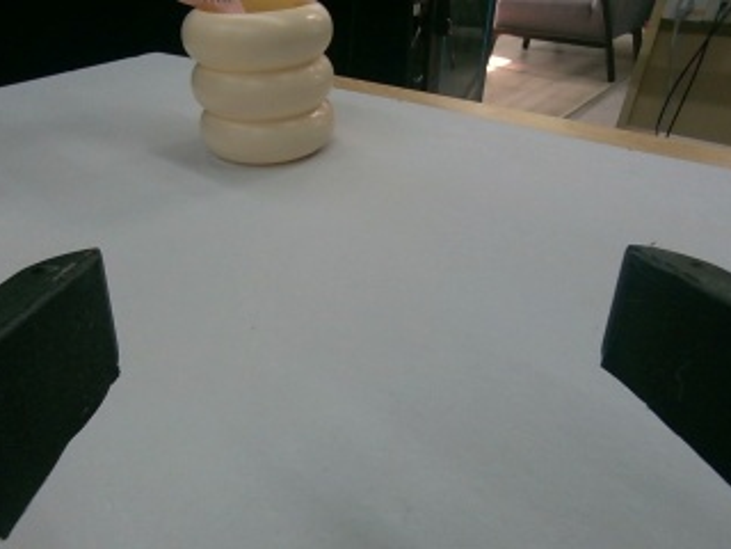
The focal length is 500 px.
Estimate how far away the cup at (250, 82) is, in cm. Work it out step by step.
Actual size ≈ 9.6 cm
Edge pixels: (193, 82), (332, 82)
Size in pixels = 332 - 193 = 139 px
Distance from the camera = focal length * actual size / size in pixels = 500 * 9.6 / 139 = 34.5 cm
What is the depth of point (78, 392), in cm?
7.6
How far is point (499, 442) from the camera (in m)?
0.166
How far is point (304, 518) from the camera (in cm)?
14.8
